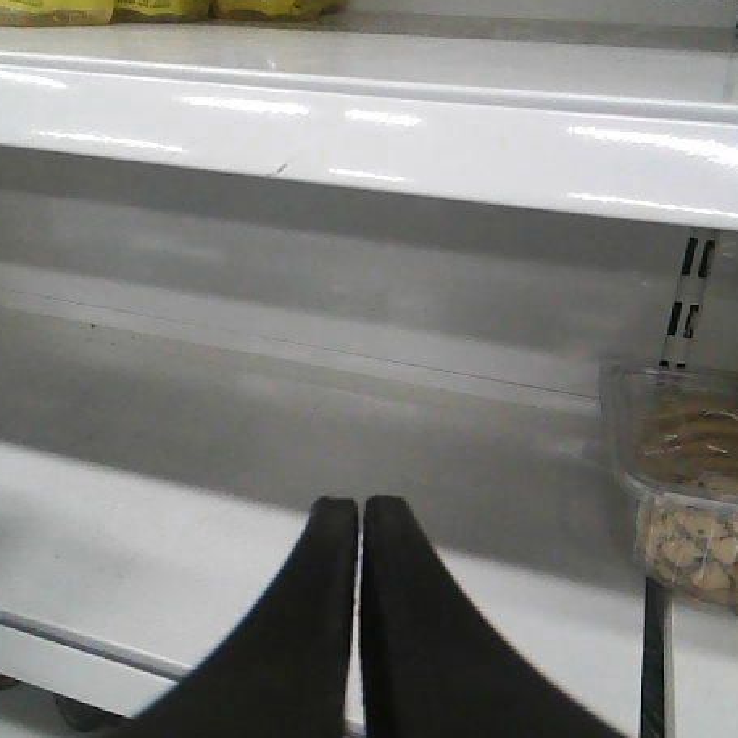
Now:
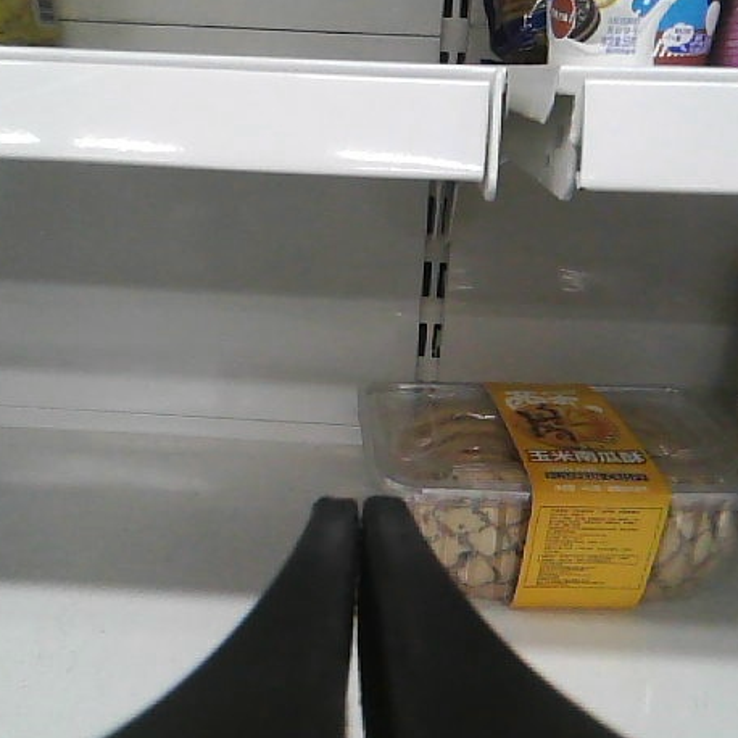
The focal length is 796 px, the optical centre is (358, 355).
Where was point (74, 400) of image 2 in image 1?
[324, 340]
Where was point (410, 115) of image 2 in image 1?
[729, 164]
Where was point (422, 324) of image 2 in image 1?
[677, 303]
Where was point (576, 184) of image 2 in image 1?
out of view
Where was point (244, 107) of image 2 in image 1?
[553, 147]
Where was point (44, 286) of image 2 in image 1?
[307, 234]
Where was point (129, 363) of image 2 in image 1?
[376, 312]
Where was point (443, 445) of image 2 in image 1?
[691, 444]
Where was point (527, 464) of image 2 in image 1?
out of view
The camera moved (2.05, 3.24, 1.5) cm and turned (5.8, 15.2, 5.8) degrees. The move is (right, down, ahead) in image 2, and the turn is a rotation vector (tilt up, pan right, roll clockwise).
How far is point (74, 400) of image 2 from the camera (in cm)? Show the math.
Same point in image 1: (324, 340)
Lens distortion: small
Without the rotation = (324, 340) rotated by (-5.8, -15.2, -5.8) degrees = (107, 437)
Shift in y = 437 - 400 = 37 px
Pixels from centre = 437 - 355 = 82 px
Depth = (focal length * move down - pixels from centre * move ahead) / shift = (796 * 3.24 - 82 * 1.5) / 37 = (2579.04 - 123) / 37 = 2456.04 / 37 = 66.4 cm
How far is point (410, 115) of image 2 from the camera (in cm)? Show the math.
Same point in image 1: (729, 164)
Lens distortion: small
Without the rotation = (729, 164) rotated by (-5.8, -15.2, -5.8) degrees = (476, 236)
Shift in y = 236 - 115 = 121 px
Pixels from centre = 236 - 355 = -119 px
Depth = (focal length * move down - pixels from centre * move ahead) / shift = (796 * 3.24 - (-119) * 1.5) / 121 = (2579.04 - (-178.5)) / 121 = 2757.54 / 121 = 22.8 cm
